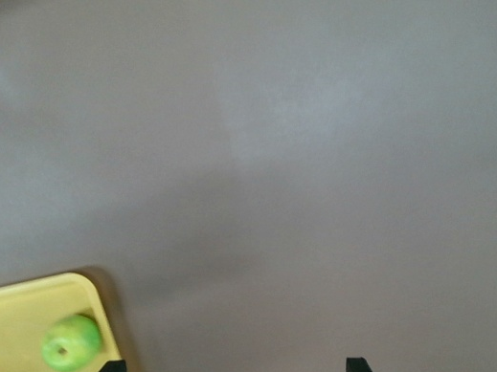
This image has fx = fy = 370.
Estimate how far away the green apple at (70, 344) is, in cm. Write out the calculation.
Actual size ≈ 7.7 cm
Edges: (59, 321), (82, 366)
Size in pixels = √((82 - 59)² + (366 - 321)²) = 51 px
Distance = focal length × actual size / size in pixels = 370 × 7.7 / 51 = 55.9 cm
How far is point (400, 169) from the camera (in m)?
0.556
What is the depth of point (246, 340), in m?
0.621
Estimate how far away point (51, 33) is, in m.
0.513
